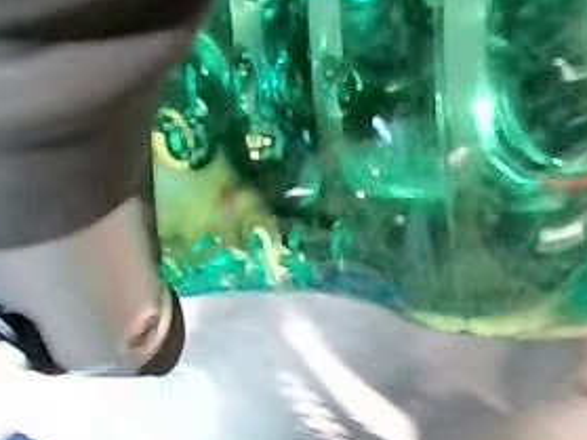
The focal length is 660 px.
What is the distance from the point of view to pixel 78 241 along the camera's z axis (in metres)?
0.09

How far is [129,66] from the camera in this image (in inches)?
2.57

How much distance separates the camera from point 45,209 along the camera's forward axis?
0.08 m

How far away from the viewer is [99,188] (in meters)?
0.08

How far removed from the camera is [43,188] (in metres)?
0.07

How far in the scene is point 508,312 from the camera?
13.3cm

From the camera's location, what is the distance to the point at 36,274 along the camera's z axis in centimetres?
8.7

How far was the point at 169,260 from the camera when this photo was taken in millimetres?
144

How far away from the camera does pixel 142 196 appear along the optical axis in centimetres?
8.9
